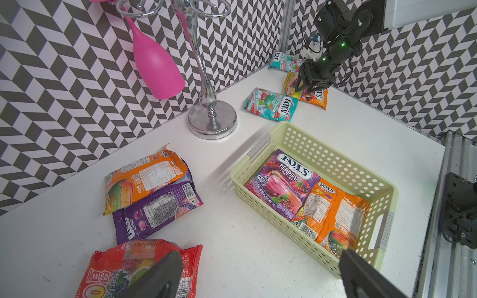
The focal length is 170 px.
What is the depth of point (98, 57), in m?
0.334
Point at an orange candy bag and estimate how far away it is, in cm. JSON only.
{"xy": [308, 219], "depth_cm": 35.1}
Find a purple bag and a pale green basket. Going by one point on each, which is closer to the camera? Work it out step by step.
Purple bag: pixel (154, 211), depth ≈ 34.2 cm
Pale green basket: pixel (337, 168), depth ≈ 39.9 cm
Compare the depths: 34.2 < 39.9
Closer: purple bag
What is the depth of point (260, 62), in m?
0.702
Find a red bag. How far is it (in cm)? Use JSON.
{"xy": [116, 267], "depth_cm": 26.0}
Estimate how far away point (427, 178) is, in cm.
46.1
